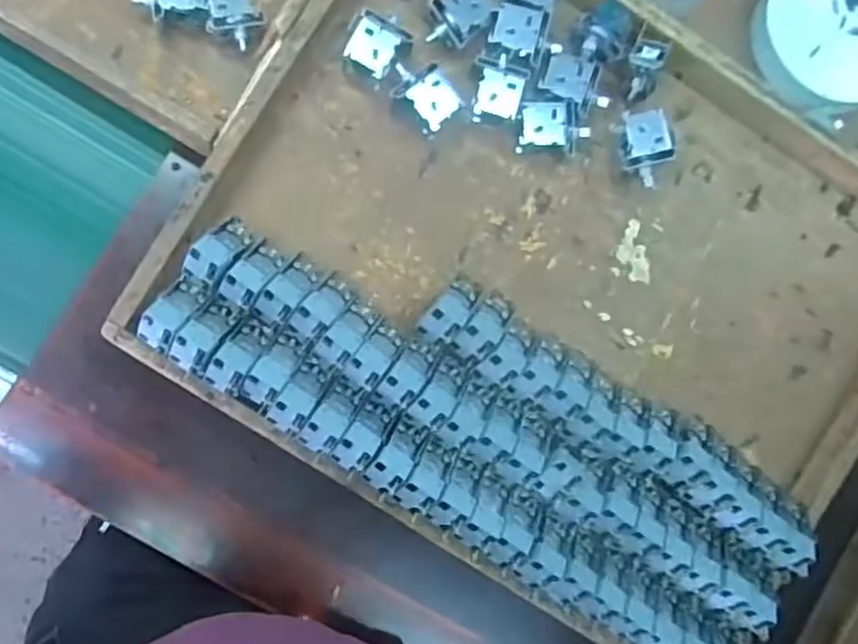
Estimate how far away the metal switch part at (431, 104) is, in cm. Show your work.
Endpoints: (402, 71), (448, 123)
Actual size: about 4.9 cm
Apparent size = sqrt((448 - 402)^2 + (123 - 71)^2) = 69 px
Focal length: about 690 px
Depth = focal length * actual size / apparent size = 690 * 4.9 / 69 = 49.0 cm
